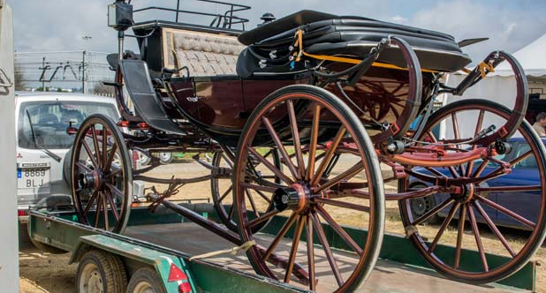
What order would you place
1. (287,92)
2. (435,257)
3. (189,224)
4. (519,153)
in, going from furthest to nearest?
(519,153)
(189,224)
(435,257)
(287,92)

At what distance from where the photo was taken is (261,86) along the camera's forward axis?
5917 millimetres

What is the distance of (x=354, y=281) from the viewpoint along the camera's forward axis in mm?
4499

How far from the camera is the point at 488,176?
5640mm

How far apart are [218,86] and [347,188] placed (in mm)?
1820

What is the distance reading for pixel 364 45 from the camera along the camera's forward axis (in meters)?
5.08

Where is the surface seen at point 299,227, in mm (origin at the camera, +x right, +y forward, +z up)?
(170, 4983, -527)

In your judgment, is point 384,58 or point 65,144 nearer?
point 384,58

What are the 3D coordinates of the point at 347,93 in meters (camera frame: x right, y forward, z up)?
(0.55, 5.66, 0.39)

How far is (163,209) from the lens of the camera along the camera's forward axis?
8449 mm

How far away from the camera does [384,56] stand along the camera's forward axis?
511 centimetres

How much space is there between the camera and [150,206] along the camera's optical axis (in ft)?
24.9

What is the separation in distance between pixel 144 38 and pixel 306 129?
264cm

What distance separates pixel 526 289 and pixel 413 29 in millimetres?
2038

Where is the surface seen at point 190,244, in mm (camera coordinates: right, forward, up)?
(-771, 7159, -920)

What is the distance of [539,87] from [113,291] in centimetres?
1559

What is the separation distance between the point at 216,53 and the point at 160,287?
339cm

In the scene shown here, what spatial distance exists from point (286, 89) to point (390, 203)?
33.3 feet

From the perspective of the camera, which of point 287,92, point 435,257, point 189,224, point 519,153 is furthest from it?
point 519,153

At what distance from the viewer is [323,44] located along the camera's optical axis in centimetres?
510

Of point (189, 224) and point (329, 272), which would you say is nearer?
point (329, 272)

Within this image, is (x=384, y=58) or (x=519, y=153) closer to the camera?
(x=384, y=58)

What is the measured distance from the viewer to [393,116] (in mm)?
6023
